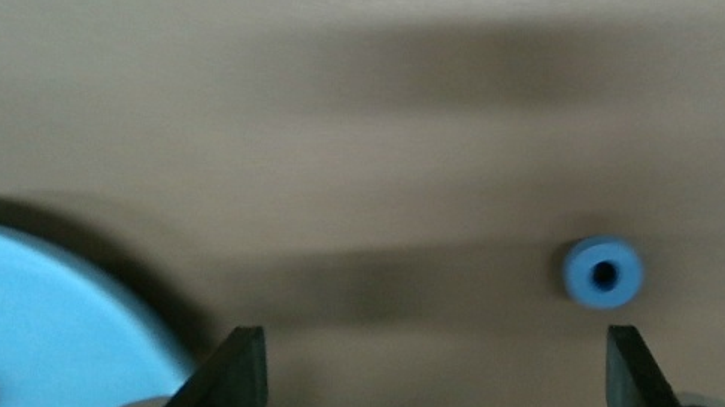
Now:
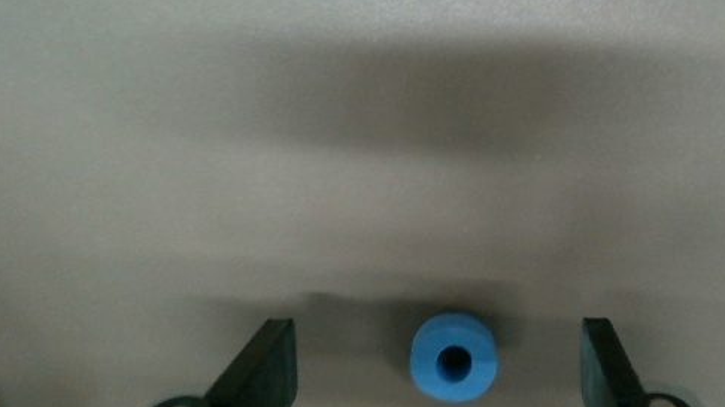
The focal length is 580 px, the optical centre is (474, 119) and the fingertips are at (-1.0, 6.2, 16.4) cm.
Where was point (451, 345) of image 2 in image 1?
[600, 261]
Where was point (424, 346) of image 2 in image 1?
[576, 265]
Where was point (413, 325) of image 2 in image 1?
[554, 250]
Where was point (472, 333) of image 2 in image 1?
[616, 249]
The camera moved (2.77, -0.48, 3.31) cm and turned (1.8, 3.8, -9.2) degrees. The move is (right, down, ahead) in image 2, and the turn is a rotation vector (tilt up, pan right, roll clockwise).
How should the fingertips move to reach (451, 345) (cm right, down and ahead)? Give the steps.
In image 1: (600, 261)
Lens distortion: small
With the camera's turn undone = (600, 261) rotated by (-1.8, -3.8, 9.2) degrees = (536, 294)
Parallax in x = 536 - 451 = 85 px
Pixels from centre = 536 - 474 = 62 px
Depth = (focal length × move right - pixels from centre × move ahead) / parallax = (580 × 2.77 - 62 × 3.31) / 85 = (1606.6 - 205.22) / 85 = 1401.38 / 85 = 16.5 cm
Right of the camera = (x - centre x) × depth / focal length = (451 - 474) × 16.5 / 580 = -0.7 cm
Down from the camera = (y - centre y) × depth / focal length = (345 - 119) × 16.5 / 580 = 6.4 cm
Offset = (right, down, depth) - fingertips = (-0.7, 6.4, 16.5) - (-1.0, 6.2, 16.4) = (0.3, 0.2, 0.1) cm
Would closing now pinch that exact spot? yes
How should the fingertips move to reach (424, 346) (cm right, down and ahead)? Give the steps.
In image 1: (576, 265)
Lens distortion: small
With the camera's turn undone = (576, 265) rotated by (-1.8, -3.8, 9.2) degrees = (512, 295)
Parallax in x = 512 - 424 = 88 px
Pixels from centre = 512 - 474 = 38 px
Depth = (focal length × move right - pixels from centre × move ahead) / parallax = (580 × 2.77 - 38 × 3.31) / 88 = (1606.6 - 125.78) / 88 = 1480.82 / 88 = 16.8 cm
Right of the camera = (x - centre x) × depth / focal length = (424 - 474) × 16.8 / 580 = -1.4 cm
Down from the camera = (y - centre y) × depth / focal length = (346 - 119) × 16.8 / 580 = 6.6 cm
Offset = (right, down, depth) - fingertips = (-1.4, 6.6, 16.8) - (-1.0, 6.2, 16.4) = (-0.4, 0.4, 0.4) cm
Would closing now pinch that exact spot? yes
